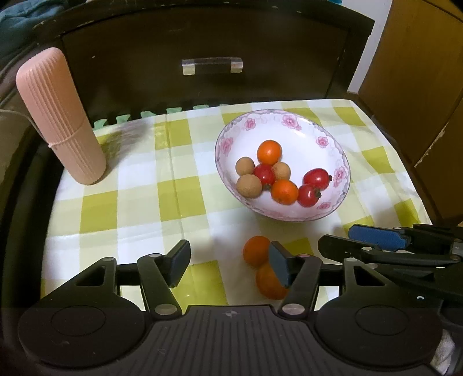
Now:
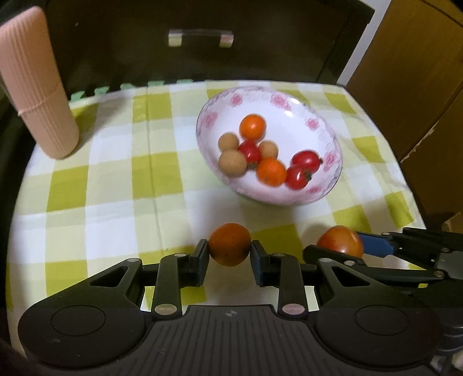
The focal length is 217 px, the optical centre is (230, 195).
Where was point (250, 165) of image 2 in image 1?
[265, 186]
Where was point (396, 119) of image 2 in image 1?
[407, 123]
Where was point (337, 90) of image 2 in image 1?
[346, 104]
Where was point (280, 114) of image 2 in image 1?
[292, 134]
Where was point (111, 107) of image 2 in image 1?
[134, 135]
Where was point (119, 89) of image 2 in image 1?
[139, 117]
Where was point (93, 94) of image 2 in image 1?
[115, 122]
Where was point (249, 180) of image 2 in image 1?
[265, 200]
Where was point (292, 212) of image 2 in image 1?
[305, 227]
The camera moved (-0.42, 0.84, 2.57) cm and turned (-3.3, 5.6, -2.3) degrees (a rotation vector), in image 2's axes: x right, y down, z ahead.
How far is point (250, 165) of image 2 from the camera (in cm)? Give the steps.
Match in image 1: (265, 186)
Lens distortion: small
Corrected for the turn = (265, 186) rotated by (3.3, -5.6, 2.3) degrees = (244, 175)
Parallax in y = 175 − 165 = 10 px
Pixels from centre = 175 − 195 = -20 px
Depth = (focal length × move down − pixels from centre × move ahead) / parallax = (217 × 0.84 − (-20) × 2.57) / 10 = (182.28 − (-51.4)) / 10 = 233.68 / 10 = 23.4 cm
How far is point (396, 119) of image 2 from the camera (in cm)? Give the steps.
Match in image 1: (407, 123)
Lens distortion: too large to triangulate
Depth by eye ≈ 59.5 cm
